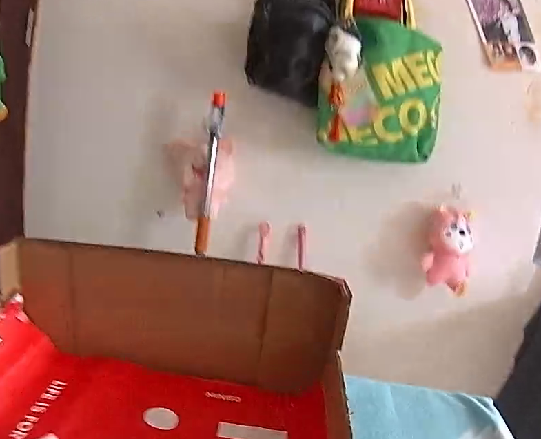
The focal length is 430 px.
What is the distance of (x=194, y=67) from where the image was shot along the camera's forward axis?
121.7cm

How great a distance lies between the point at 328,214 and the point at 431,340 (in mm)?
530

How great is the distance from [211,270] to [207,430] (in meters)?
0.152

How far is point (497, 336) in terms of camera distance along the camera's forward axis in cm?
124.8

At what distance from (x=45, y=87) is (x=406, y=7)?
1.152 metres

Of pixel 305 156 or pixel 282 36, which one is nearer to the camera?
pixel 282 36

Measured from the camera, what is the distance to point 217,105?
111.8 cm

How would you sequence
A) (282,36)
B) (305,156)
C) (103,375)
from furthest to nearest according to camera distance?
(305,156) → (282,36) → (103,375)

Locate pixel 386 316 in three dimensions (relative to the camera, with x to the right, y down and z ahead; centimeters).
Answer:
(37.4, 29.0, 128.0)

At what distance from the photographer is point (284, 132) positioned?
122.4 cm

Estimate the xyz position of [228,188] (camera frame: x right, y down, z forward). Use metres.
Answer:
(-0.117, -0.090, 1.204)

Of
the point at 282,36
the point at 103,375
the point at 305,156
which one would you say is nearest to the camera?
the point at 103,375

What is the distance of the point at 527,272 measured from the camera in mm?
1206

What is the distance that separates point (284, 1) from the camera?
3.068ft

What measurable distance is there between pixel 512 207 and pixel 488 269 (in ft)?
0.698

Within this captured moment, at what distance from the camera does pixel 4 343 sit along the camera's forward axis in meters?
0.364

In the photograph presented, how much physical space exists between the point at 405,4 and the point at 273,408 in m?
1.104

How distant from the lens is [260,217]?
4.179ft

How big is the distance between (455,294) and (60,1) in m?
1.584

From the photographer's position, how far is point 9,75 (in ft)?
3.768

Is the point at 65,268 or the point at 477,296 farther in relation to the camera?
the point at 477,296

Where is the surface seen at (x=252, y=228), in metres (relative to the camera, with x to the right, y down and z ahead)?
(-0.054, 0.028, 1.283)
